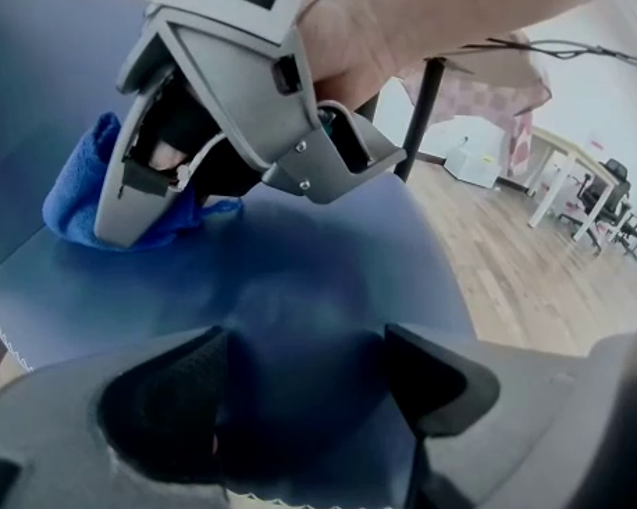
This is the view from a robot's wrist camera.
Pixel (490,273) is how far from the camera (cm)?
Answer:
91.7 cm
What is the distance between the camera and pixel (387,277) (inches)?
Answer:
5.8 in
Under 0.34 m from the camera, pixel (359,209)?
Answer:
Yes
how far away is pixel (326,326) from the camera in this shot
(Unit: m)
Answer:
0.117 m
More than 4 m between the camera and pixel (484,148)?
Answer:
No
